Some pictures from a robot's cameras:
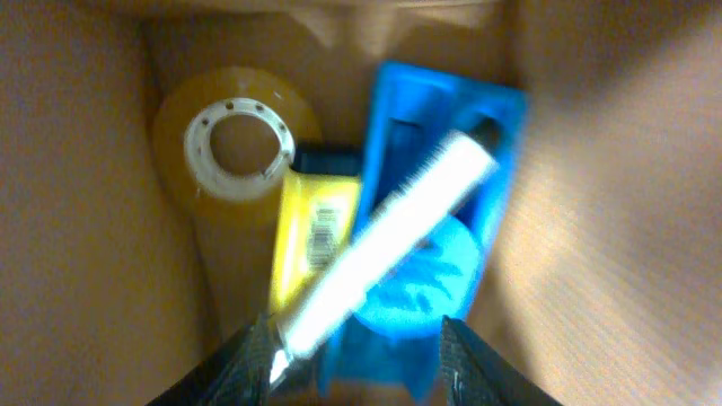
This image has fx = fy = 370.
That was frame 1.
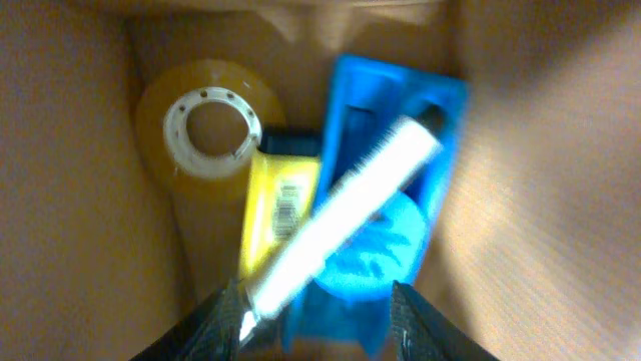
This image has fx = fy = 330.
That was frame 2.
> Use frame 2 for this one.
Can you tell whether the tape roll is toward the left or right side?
left
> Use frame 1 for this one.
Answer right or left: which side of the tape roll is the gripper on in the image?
right
